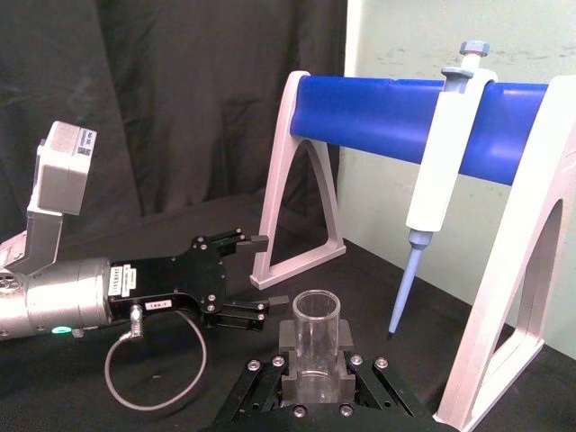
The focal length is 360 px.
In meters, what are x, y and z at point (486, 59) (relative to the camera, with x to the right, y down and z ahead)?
(0.354, -0.280, 0.625)

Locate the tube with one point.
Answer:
(314, 324)

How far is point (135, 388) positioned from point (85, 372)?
64 millimetres

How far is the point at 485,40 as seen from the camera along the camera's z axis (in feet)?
2.027

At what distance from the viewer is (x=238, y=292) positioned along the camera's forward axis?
1.617ft

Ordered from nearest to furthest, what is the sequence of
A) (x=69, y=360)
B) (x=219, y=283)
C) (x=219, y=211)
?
(x=219, y=283)
(x=69, y=360)
(x=219, y=211)

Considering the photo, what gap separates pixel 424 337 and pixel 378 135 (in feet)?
0.799

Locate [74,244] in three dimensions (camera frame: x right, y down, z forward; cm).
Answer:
(-38.6, 5.0, 63.7)

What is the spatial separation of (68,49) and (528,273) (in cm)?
69.7

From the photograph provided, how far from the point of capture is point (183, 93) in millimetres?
679

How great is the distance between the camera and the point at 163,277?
30.9 cm

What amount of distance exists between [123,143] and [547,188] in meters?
0.651

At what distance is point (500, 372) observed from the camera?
1.095 ft

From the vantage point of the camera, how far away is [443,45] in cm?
68.0

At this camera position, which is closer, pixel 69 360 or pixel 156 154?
pixel 69 360

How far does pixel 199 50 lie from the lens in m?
0.665

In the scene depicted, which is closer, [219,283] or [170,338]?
[219,283]

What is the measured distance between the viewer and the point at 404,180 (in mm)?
851
